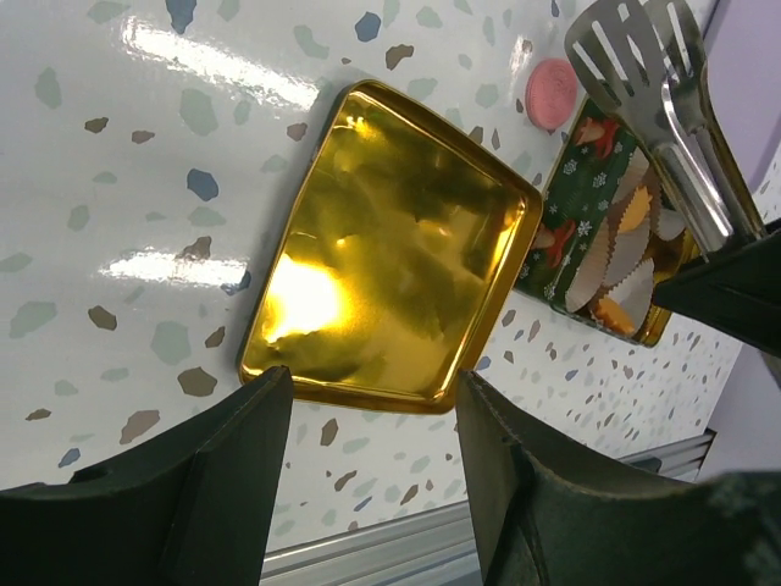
If this photo were flipped left to right, which half would the pink cookie seen at (552, 92) appear in, left or right? Return JSON. Answer: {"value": "left"}
Would a hand coming straight in from the right edge of the frame pass the pink cookie seen at (552, 92)'s horizontal position before reaching the gold lid seen at (391, 270)'s? Return JSON. Answer: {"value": "yes"}
If a horizontal line sweeps down the photo from its top edge, which would it touch first, the gold lid seen at (391, 270) or the pink cookie seen at (552, 92)? Return JSON. Answer: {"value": "the pink cookie"}
